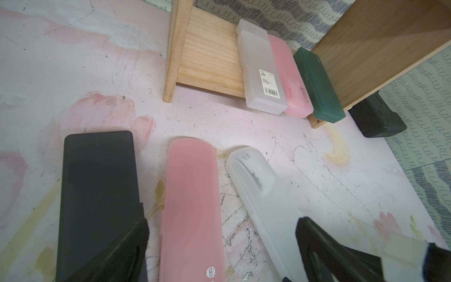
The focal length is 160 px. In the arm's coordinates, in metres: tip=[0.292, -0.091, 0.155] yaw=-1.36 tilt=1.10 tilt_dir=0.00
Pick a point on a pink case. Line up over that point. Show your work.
Pink case: at (191, 260)
Spot straight below the gripper: (184, 238)
Offset right in the image ≈ 0.011 m
Offset up in the image ≈ -0.021 m
Image right, in the arm's axes = (cos(yaw), sin(yaw)) = (cos(-1.36), sin(-1.36)) = (0.209, -0.978)
Image up, in the arm's axes = (-sin(yaw), cos(yaw)) = (0.978, 0.209)
Move = offset right × image right + offset up × image up = 0.011 × (0.209, -0.978) + (-0.021) × (0.978, 0.209) = (-0.018, -0.015) m
Target = tip + move = (0.292, -0.091) + (-0.018, -0.015) = (0.274, -0.106) m
Length of the move = √((-0.018)² + (-0.015)²) = 0.023 m
Lined up already (within 0.02 m)? 0.023 ≥ 0.02, so no
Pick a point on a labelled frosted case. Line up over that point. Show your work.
Labelled frosted case: at (263, 89)
Spot straight below the gripper: (184, 238)
Offset right in the image ≈ 0.090 m
Offset up in the image ≈ 0.196 m
Image right, in the arm's axes = (cos(yaw), sin(yaw)) = (cos(-1.36), sin(-1.36)) = (0.209, -0.978)
Image up, in the arm's axes = (-sin(yaw), cos(yaw)) = (0.978, 0.209)
Move = offset right × image right + offset up × image up = 0.090 × (0.209, -0.978) + 0.196 × (0.978, 0.209) = (0.210, -0.047) m
Target = tip + move = (0.292, -0.091) + (0.210, -0.047) = (0.502, -0.138) m
Length of the move = √(0.210² + (-0.047)²) = 0.215 m
Lined up already (within 0.02 m)? 0.215 ≥ 0.02, so no
